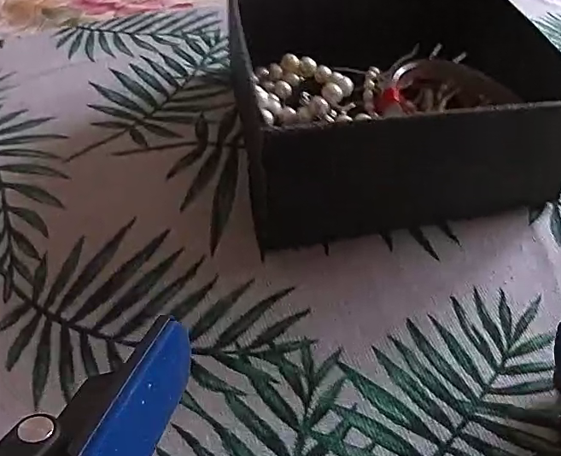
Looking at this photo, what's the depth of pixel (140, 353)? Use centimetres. about 10.3 cm
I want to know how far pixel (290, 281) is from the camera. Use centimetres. about 18.2 cm
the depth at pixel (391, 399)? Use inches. about 6.0 in
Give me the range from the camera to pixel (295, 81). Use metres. about 0.222 m
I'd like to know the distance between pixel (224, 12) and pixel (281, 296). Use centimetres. about 20.8 cm
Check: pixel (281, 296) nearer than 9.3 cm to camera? no
